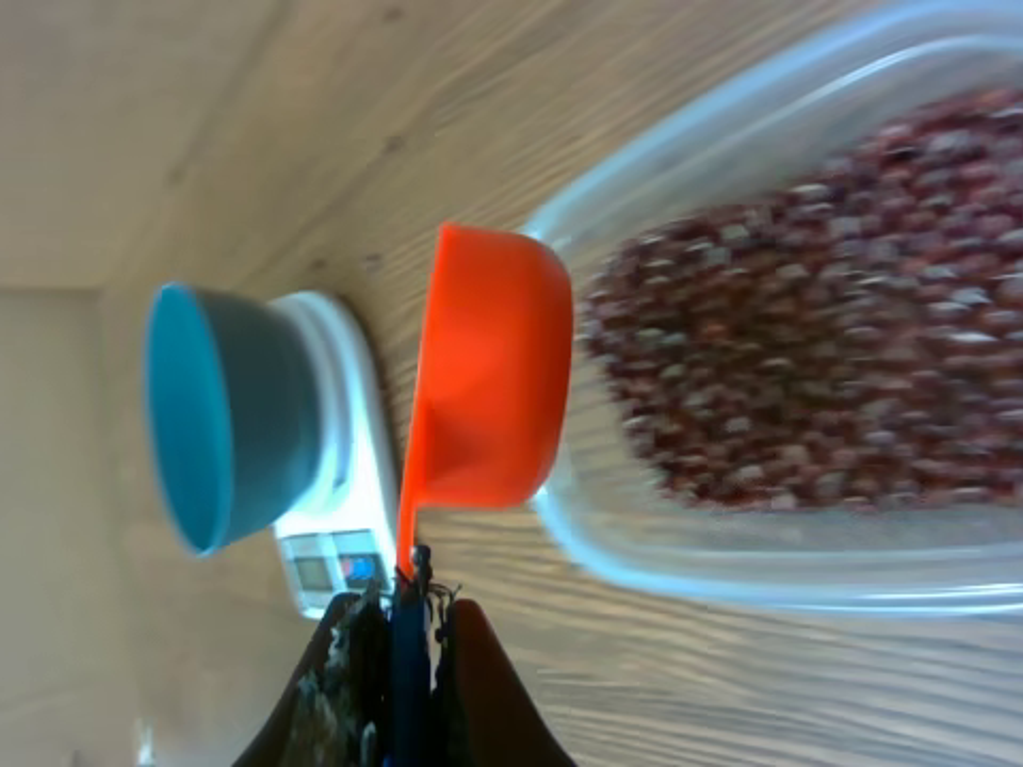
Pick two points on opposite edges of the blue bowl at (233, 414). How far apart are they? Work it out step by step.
Real size ≈ 13.7 cm
Edges: (219, 293), (246, 534)
Apparent size = √((246 − 219)² + (534 − 293)²) = 243 px
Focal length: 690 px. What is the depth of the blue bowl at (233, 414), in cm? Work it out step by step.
Depth = focal length × real size ÷ apparent size = 690 × 13.7 ÷ 243 = 38.9 cm
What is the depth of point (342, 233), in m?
0.452
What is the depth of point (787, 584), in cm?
15.6
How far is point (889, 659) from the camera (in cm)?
20.4
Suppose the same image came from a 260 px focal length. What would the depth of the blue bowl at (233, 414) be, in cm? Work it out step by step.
Depth = focal length × real size ÷ apparent size = 260 × 13.7 ÷ 243 = 14.7 cm
